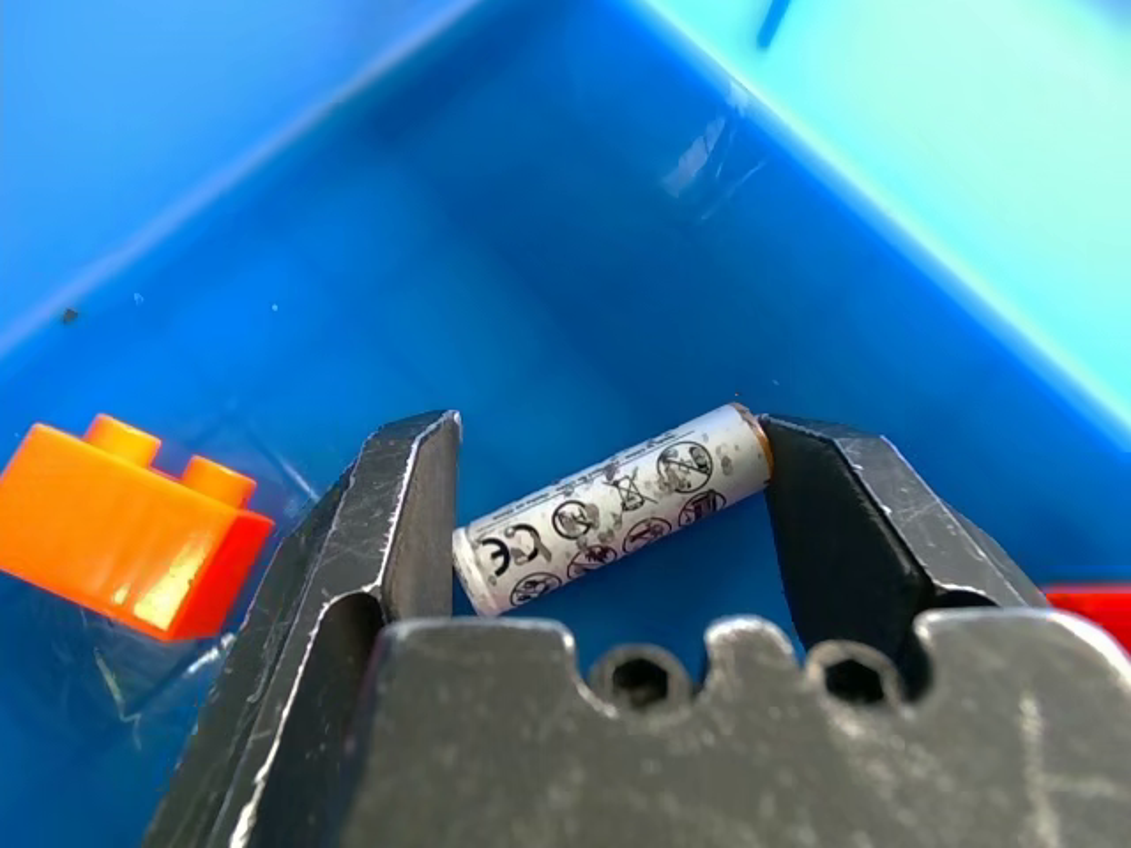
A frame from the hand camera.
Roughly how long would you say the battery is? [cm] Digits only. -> 5
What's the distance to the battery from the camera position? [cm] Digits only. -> 10
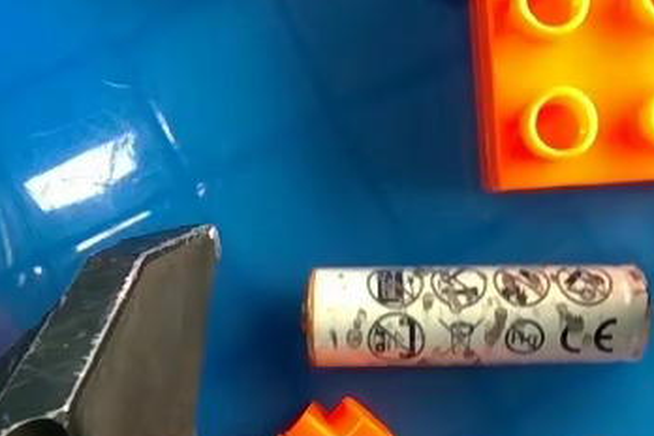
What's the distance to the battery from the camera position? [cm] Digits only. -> 10
